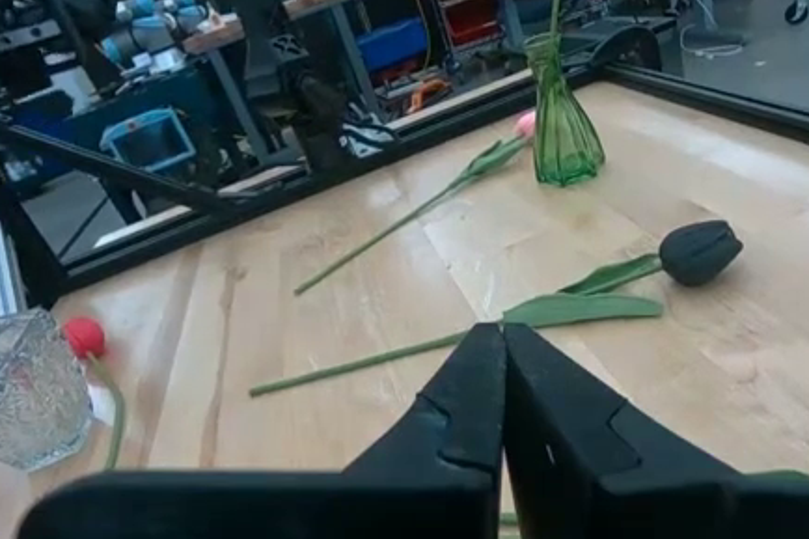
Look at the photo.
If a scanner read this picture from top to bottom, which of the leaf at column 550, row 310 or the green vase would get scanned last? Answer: the leaf
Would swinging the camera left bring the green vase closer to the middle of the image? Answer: no
